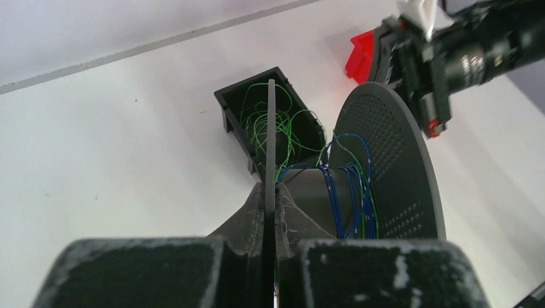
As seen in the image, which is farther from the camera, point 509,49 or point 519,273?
point 519,273

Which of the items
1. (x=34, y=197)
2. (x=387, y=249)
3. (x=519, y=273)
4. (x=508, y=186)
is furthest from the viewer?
(x=508, y=186)

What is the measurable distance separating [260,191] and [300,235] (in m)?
0.05

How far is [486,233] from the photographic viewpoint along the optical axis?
18.70 inches

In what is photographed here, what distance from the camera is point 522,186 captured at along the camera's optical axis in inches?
20.44

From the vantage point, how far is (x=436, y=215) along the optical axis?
0.11 metres

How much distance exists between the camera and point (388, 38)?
0.23m

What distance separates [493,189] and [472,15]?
420 mm

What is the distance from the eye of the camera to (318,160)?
17.54 inches

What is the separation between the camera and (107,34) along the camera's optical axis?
0.52 metres

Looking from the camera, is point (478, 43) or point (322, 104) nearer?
point (478, 43)

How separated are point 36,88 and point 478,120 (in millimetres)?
863

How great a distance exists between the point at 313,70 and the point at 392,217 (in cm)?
48.5

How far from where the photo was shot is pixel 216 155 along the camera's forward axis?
48.3cm

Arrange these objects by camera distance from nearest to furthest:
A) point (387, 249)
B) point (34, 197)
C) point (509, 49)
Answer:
point (387, 249) → point (509, 49) → point (34, 197)

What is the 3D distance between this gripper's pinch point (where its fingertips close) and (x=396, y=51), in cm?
16.0

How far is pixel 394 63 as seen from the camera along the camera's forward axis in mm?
228

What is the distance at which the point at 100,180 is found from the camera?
445 millimetres

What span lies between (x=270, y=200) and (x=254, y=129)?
38.5 centimetres

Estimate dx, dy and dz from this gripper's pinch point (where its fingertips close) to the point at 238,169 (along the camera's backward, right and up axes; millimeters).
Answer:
(-328, -59, -7)

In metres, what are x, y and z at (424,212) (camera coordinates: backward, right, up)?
(-0.116, 0.063, -0.024)

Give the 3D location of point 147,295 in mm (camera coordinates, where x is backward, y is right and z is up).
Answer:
(-29, -14, -15)

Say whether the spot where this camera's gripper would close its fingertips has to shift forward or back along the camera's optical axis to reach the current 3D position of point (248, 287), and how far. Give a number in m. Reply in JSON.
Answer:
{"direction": "back", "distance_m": 0.097}

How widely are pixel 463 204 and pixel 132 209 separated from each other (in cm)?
56.7

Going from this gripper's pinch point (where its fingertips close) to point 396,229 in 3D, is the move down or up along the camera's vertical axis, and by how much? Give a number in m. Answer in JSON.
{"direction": "down", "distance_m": 0.019}

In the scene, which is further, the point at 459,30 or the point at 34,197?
the point at 34,197

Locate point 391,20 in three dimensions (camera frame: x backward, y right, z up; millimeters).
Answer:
(-251, 107, 124)
